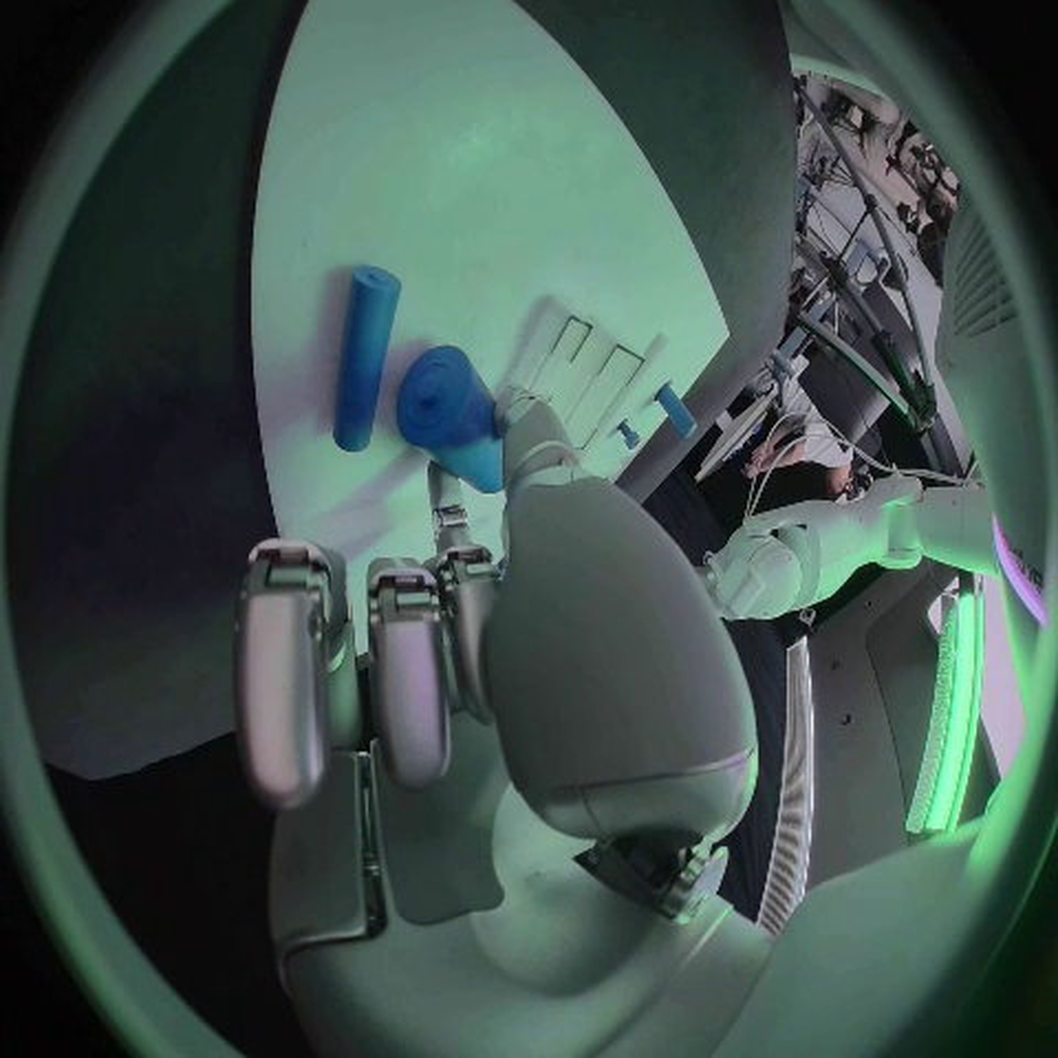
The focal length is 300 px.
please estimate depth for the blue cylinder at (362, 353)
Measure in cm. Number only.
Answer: 7.4
